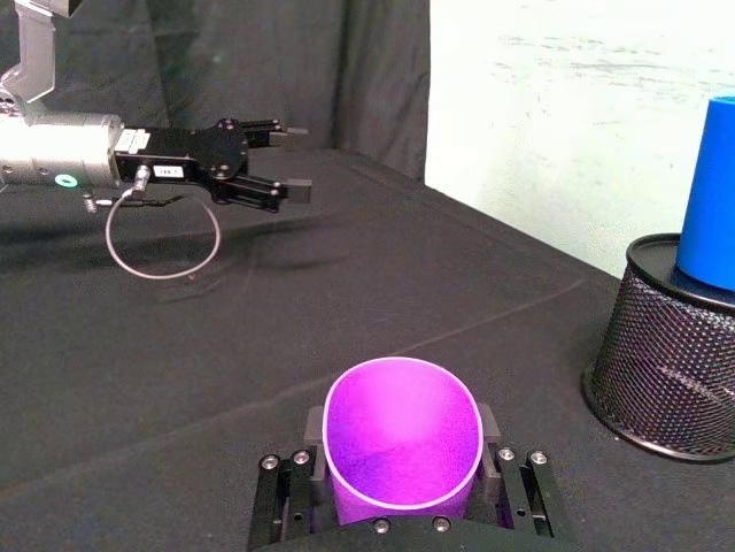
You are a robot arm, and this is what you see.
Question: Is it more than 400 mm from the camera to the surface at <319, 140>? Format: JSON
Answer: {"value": true}

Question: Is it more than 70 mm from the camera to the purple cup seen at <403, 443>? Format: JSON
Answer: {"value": true}

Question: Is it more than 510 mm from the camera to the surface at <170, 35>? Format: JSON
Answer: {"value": true}

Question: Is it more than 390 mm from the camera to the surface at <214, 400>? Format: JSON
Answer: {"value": false}

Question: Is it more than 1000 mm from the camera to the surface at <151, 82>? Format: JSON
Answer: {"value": false}

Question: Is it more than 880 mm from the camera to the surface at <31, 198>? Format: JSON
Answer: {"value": false}

